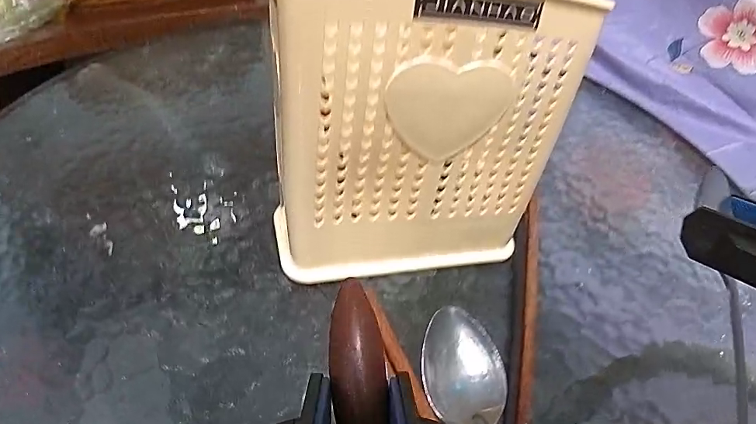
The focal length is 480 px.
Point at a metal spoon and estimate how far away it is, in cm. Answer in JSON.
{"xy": [460, 363], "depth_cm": 19.9}
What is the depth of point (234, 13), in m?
0.586
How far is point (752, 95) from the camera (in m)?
0.534
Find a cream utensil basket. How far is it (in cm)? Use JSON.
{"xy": [430, 76], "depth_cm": 17.1}
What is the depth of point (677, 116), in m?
0.586
